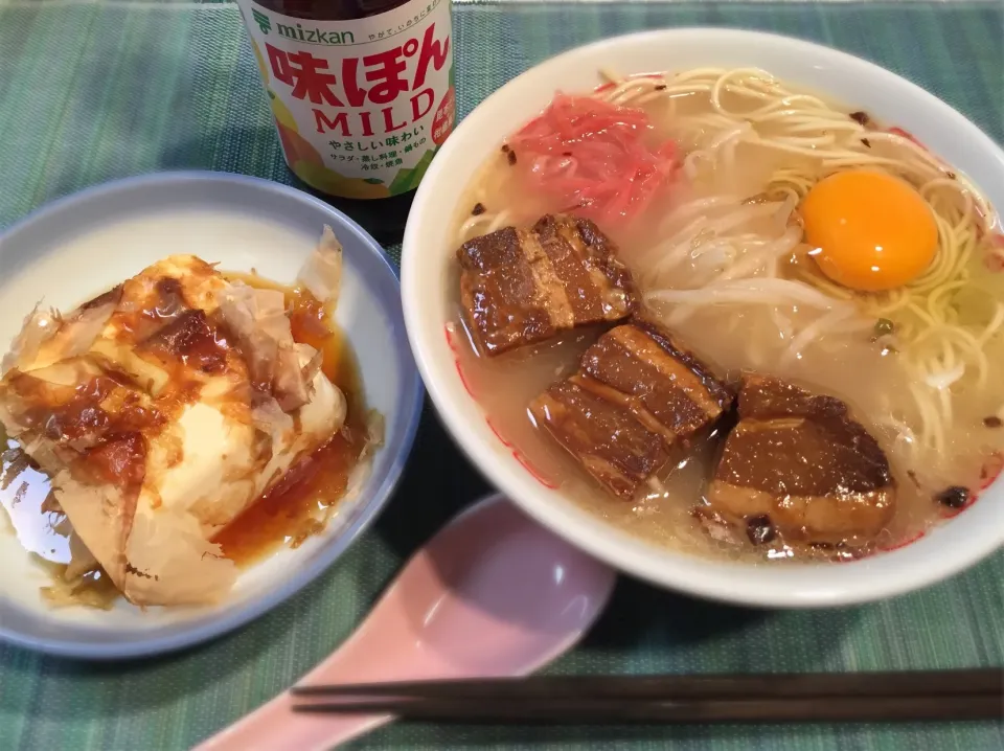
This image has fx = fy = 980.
pixel [207, 75]/the braised pork belly cube seen at [801, 470] closer to camera:
the braised pork belly cube seen at [801, 470]
more remote of pixel [960, 591] and pixel [66, 80]:
pixel [66, 80]
the raw egg yolk z distance from camera:
284 mm
pixel [848, 72] camera depth:
298 mm
